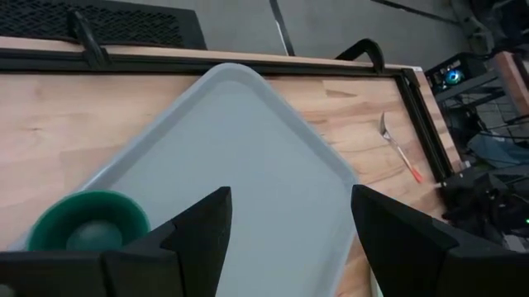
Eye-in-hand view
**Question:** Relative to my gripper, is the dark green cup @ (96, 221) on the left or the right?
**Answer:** My answer: left.

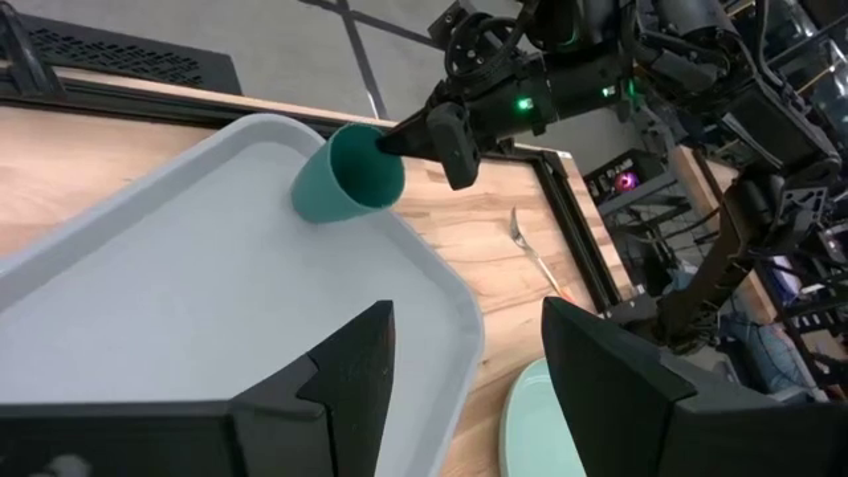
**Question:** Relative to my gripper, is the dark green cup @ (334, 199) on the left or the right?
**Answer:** My answer: left.

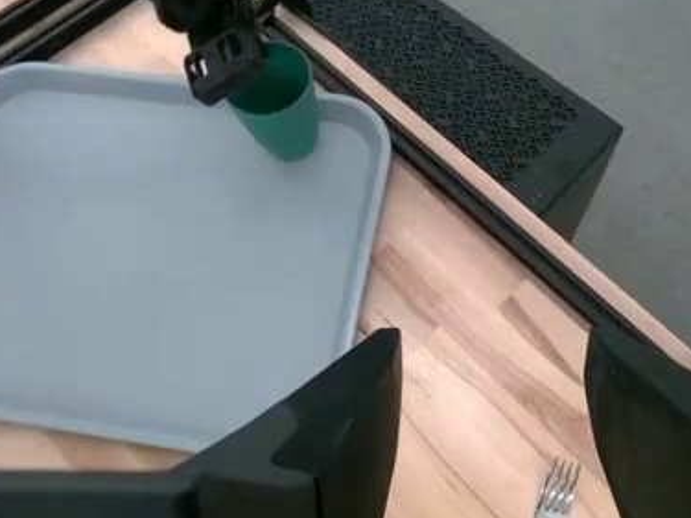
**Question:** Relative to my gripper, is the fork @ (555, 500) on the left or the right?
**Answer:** My answer: right.

